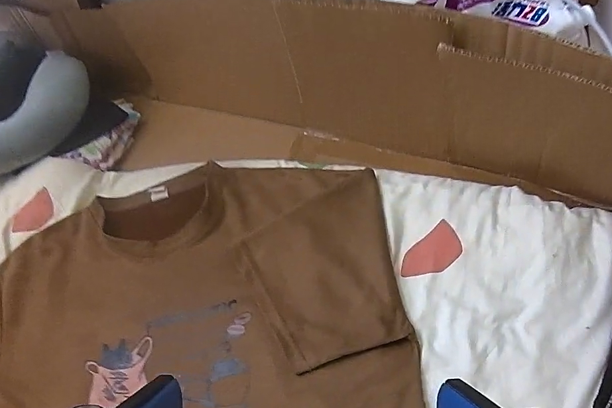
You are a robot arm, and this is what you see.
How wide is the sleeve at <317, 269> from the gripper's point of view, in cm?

15.6

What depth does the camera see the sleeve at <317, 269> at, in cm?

55.7

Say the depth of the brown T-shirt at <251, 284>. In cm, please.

56.4

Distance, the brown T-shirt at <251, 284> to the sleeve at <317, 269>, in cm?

7.8

